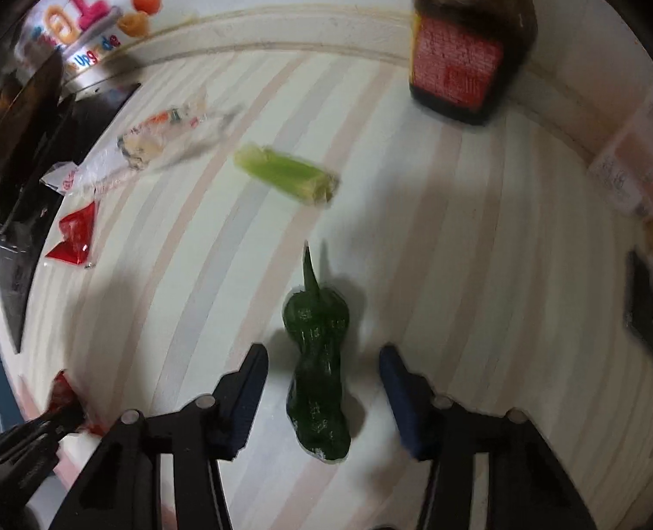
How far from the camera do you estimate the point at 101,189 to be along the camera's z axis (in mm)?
158

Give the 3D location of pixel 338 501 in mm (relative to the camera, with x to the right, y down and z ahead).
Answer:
(7, 116, 92)

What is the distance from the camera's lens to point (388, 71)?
0.162m

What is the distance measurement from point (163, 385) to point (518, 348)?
191mm

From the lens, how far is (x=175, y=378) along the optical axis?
0.386 ft

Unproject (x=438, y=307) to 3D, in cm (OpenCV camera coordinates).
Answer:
(5.2, 1.9, 11.5)

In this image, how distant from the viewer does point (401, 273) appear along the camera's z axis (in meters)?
0.121

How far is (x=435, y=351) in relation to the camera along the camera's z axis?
0.110m

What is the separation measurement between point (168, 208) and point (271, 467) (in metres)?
0.162

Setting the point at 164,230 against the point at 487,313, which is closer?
the point at 487,313

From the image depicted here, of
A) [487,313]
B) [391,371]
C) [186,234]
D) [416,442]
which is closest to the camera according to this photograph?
[416,442]

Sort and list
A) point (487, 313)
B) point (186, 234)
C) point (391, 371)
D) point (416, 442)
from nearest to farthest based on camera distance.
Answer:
point (416, 442) → point (391, 371) → point (487, 313) → point (186, 234)

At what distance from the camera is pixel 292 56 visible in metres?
0.180

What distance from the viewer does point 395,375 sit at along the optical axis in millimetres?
85

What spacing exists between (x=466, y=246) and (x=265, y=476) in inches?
6.09

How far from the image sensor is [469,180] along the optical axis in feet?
0.429

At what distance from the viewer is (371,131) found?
0.477 feet

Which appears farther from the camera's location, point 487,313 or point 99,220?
point 99,220

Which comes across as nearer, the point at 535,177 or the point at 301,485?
the point at 301,485

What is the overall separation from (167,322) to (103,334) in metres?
0.065

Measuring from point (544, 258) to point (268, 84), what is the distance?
0.732 ft

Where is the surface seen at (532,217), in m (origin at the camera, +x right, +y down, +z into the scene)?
(0.122, -0.030, 0.121)
